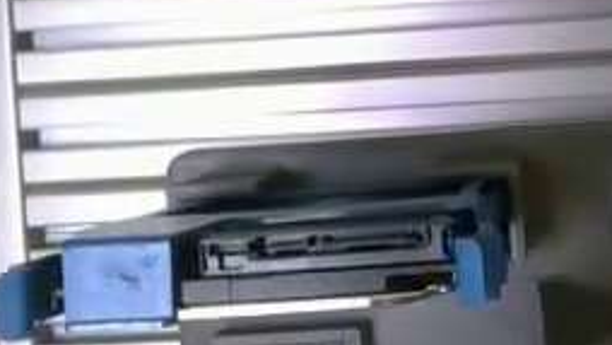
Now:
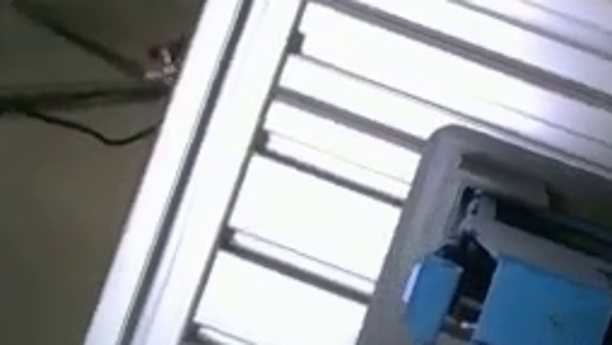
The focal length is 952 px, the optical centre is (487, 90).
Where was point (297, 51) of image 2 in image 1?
[31, 146]
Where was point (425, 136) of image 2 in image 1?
[163, 172]
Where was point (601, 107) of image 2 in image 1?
[304, 82]
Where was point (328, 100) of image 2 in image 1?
[73, 178]
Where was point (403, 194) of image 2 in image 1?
hidden
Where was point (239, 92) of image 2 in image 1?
out of view
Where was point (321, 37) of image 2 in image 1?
[45, 127]
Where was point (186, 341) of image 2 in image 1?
out of view
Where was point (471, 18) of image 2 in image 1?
[161, 54]
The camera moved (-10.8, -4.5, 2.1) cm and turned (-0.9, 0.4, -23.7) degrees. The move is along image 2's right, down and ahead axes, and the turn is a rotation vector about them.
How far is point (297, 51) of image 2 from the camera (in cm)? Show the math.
Match in image 1: (31, 146)
Lens distortion: small
With the camera's turn undone = (31, 146) rotated by (0.9, -0.4, 23.7) degrees = (42, -58)
Disparity in x = 42 − 297 = -255 px
Pixels from centre = 42 − 487 = -445 px
Depth = (focal length × move right − pixels from centre × move ahead) / disparity = (952 × (-10.8) − (-445) × 2.1) / (-255) = (-10281.6 − (-934.5)) / (-255) = -9347.1 / (-255) = 36.7 cm
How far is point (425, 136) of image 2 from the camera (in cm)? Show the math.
Match in image 1: (163, 172)
Lens distortion: small
With the camera's turn undone = (163, 172) rotated by (0.9, -0.4, 23.7) degrees = (153, 19)
Disparity in x = 153 − 425 = -272 px
Pixels from centre = 153 − 487 = -334 px
Depth = (focal length × move right − pixels from centre × move ahead) / disparity = (952 × (-10.8) − (-334) × 2.1) / (-272) = (-10281.6 − (-701.4)) / (-272) = -9580.2 / (-272) = 35.2 cm
